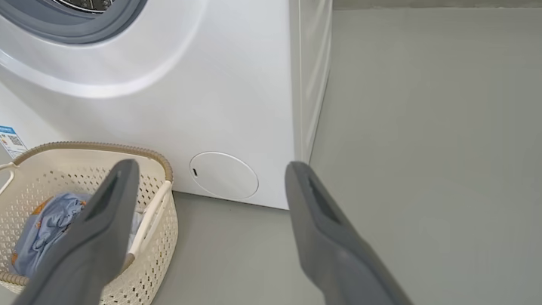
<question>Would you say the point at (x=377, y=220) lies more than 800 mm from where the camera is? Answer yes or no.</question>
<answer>No</answer>
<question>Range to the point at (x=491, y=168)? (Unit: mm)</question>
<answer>634 mm</answer>
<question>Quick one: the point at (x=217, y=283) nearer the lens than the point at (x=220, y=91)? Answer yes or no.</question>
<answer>No</answer>
